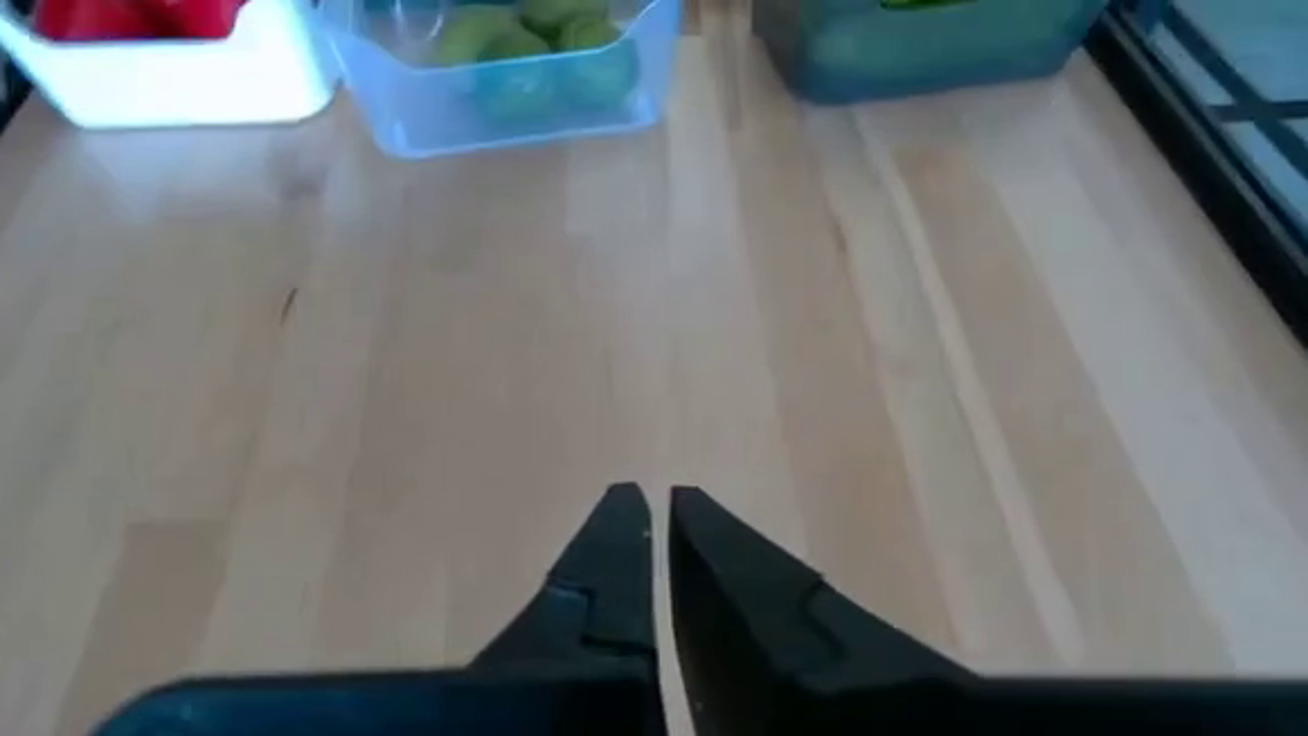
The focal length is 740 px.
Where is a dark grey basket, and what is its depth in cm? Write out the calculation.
Pixel: (926, 66)
Opposite edges: (768, 51), (1072, 51)
Apparent size = 1072 − 768 = 304 px
Actual size ≈ 18.0 cm
Depth = focal length × actual size ÷ apparent size = 740 × 18.0 ÷ 304 = 43.8 cm
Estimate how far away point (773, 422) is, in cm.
32.3
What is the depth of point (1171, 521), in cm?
28.8
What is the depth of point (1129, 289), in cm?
35.6
